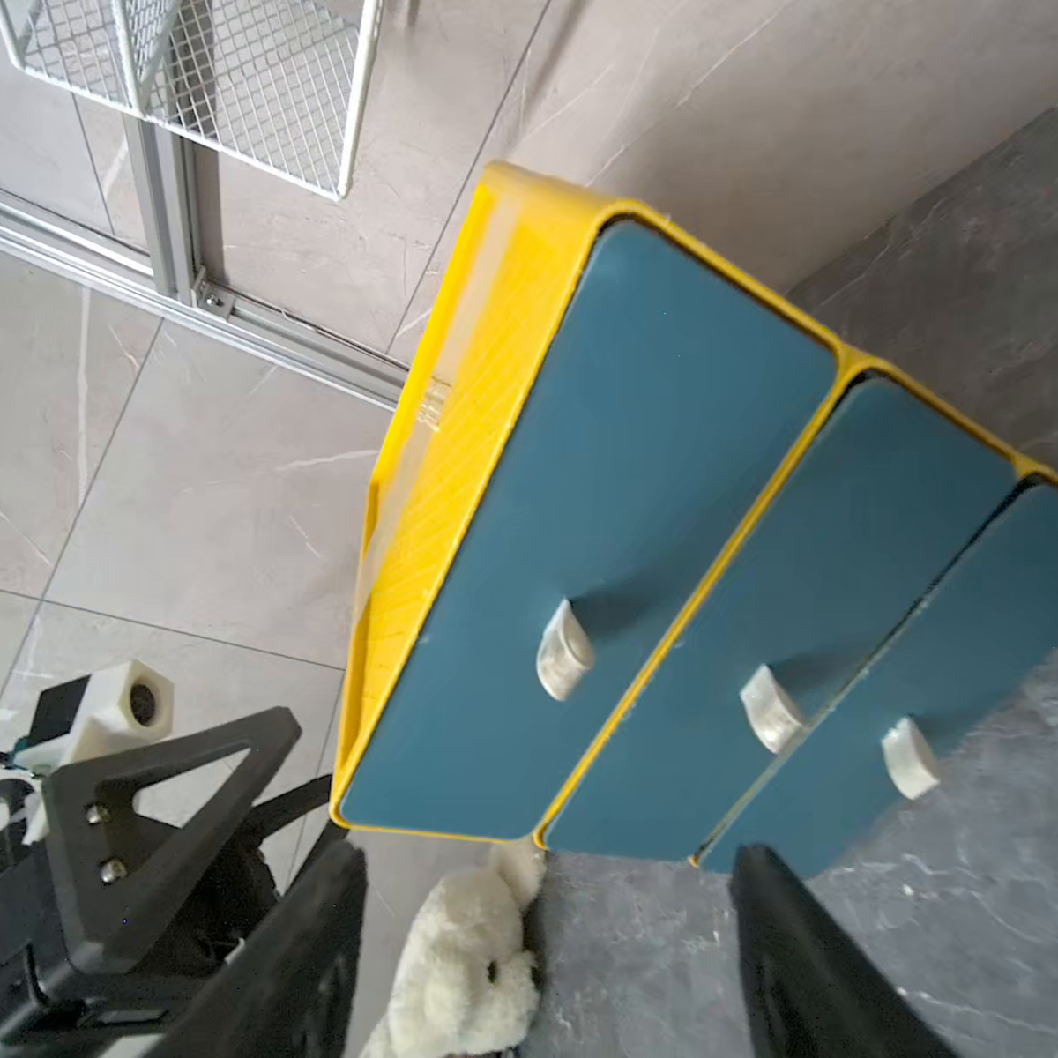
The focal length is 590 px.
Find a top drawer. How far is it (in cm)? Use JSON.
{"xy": [678, 391], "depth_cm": 13.3}
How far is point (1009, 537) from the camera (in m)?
0.179
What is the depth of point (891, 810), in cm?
25.3
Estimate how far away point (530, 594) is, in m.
0.154
